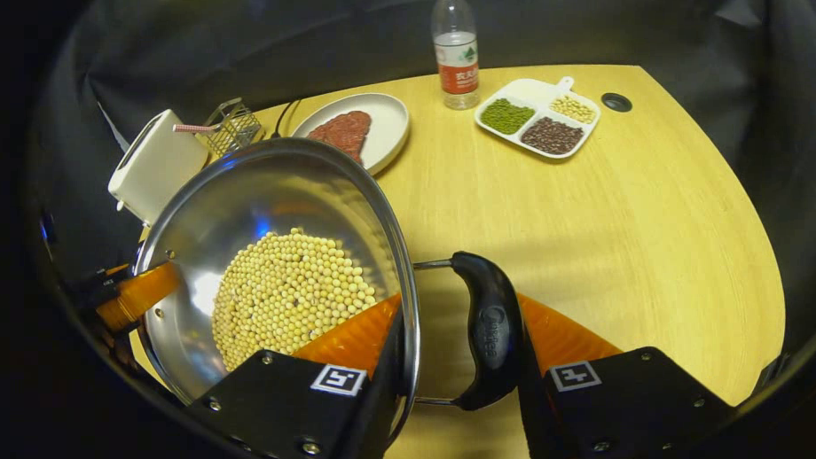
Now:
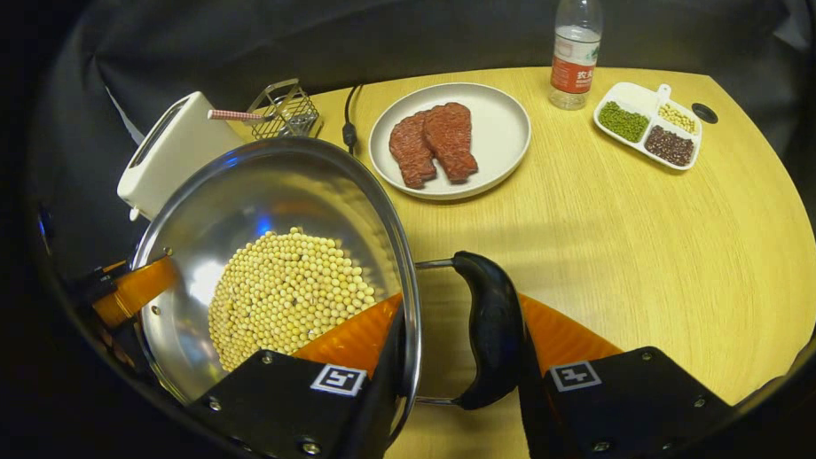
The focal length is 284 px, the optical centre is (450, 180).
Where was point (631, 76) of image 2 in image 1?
[538, 73]
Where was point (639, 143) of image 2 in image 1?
[515, 135]
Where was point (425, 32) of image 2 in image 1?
[343, 50]
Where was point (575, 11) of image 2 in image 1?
[447, 17]
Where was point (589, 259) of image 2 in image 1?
[438, 242]
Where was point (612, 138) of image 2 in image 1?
[488, 132]
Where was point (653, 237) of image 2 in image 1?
[511, 224]
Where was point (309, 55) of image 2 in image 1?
[255, 75]
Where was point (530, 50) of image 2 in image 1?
hidden
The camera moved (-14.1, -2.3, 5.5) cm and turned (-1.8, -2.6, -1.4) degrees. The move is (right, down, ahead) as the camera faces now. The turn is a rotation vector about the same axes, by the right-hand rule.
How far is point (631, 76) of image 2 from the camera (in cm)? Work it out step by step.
Match in image 1: (538, 73)
Lens distortion: too large to triangulate
Estimated depth ≈ 43.4 cm
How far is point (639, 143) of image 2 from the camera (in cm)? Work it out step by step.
Match in image 1: (515, 135)
Lens distortion: too large to triangulate
Estimated depth ≈ 30.6 cm
